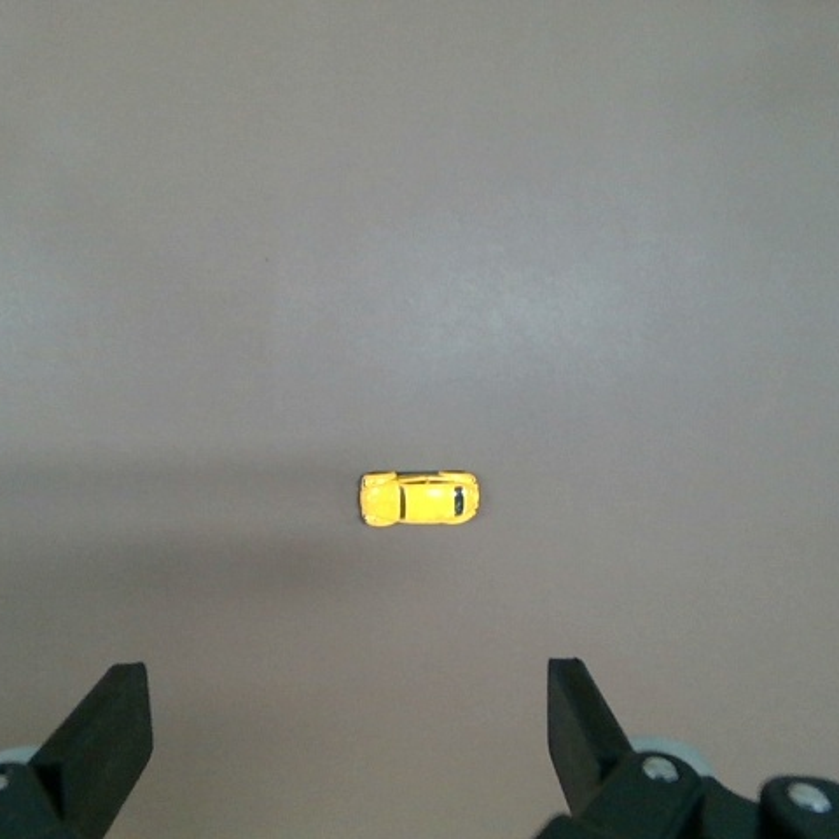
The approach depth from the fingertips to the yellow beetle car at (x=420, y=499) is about 431 mm.
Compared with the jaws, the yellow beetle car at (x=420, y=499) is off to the right.
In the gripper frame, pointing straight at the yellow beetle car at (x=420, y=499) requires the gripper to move down.
